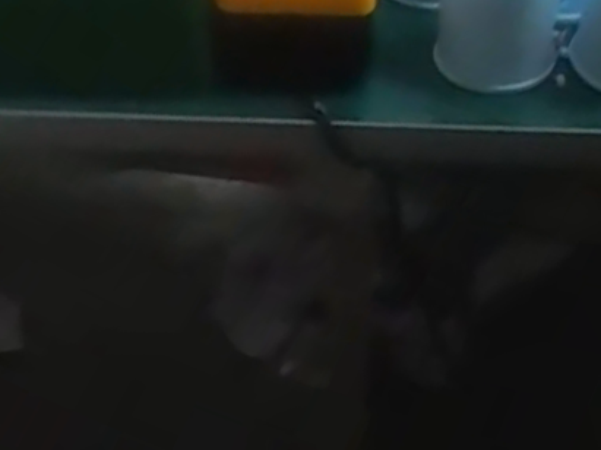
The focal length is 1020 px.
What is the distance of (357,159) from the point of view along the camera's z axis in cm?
47.1

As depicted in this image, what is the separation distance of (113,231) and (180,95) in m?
1.173

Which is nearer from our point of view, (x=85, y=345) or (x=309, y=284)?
(x=85, y=345)

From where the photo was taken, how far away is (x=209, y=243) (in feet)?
4.948

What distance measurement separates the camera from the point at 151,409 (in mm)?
1223

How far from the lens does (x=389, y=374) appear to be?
1.307m

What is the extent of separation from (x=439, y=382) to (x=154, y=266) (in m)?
0.506

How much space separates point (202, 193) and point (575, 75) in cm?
104.4

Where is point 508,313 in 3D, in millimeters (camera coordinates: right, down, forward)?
(264, 112, 1282)

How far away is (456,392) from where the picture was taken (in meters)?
1.274

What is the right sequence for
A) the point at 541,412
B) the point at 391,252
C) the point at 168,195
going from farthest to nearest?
the point at 168,195 → the point at 391,252 → the point at 541,412

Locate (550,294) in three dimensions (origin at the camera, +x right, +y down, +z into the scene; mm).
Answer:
(312, 87, 1257)

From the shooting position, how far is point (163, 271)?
61.66 inches

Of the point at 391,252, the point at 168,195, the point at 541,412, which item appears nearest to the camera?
the point at 541,412

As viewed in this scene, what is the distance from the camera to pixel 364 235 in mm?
1373

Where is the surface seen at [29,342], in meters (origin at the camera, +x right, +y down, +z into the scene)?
(-0.339, 0.148, 1.305)

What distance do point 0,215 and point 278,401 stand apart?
63.0cm

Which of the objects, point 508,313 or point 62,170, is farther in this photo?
point 62,170

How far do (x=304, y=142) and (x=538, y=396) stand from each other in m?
0.856

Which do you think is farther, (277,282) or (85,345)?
(277,282)

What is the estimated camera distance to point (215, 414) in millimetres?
1220

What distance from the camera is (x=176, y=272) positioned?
1.557m

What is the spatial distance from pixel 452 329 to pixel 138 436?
41.8 cm
